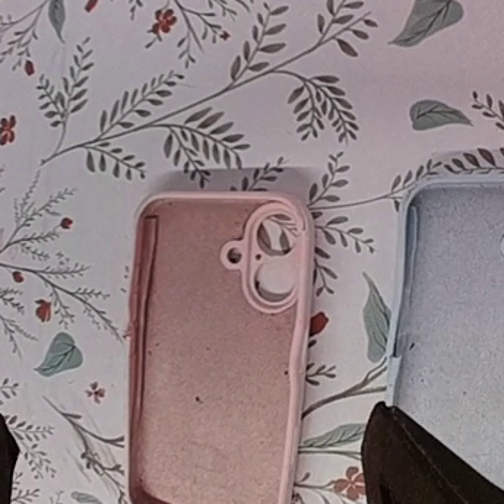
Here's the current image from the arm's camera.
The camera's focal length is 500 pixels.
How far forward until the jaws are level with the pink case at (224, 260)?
approx. 10.3 centimeters
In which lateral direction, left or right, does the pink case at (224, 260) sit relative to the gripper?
right
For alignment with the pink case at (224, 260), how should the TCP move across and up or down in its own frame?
1.7 centimeters to the right, 2.2 centimeters down
